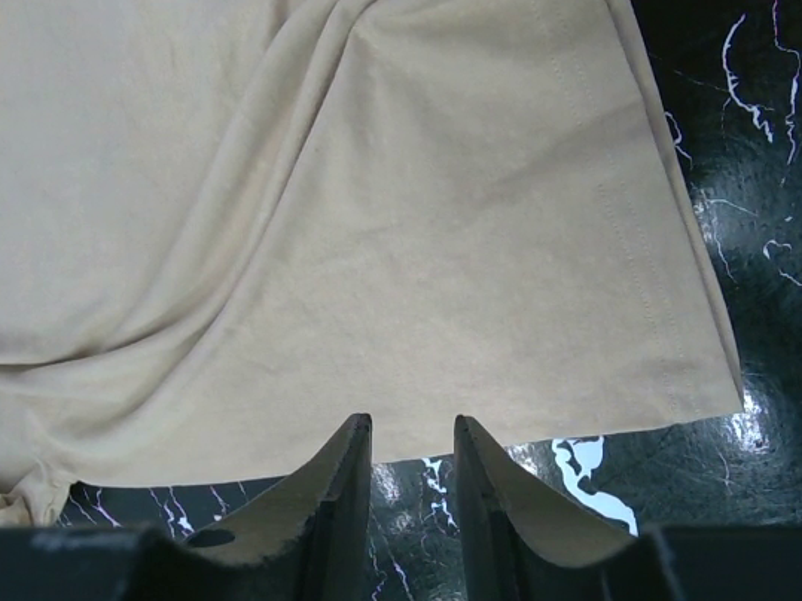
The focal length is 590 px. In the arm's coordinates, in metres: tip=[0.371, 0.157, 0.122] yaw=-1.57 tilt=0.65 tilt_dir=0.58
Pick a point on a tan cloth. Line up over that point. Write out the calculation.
Tan cloth: at (241, 220)
Going straight down, the gripper lands at: (515, 320)
Offset right in the picture ≈ -0.132 m
Offset up in the picture ≈ 0.037 m
Picture right, in the arm's axes = (cos(yaw), sin(yaw)) = (cos(-1.57), sin(-1.57)) = (0.001, -1.000)
Picture up, in the arm's axes = (-sin(yaw), cos(yaw)) = (1.000, 0.001)
Move = offset right * picture right + offset up * picture up = -0.132 * (0.001, -1.000) + 0.037 * (1.000, 0.001) = (0.037, 0.132) m
Target = tip + move = (0.371, 0.157) + (0.037, 0.132) = (0.408, 0.289) m
Length of the move = sqrt(0.037^2 + 0.132^2) = 0.137 m
Lined up already (within 0.02 m)? 0.137 >= 0.02, so no
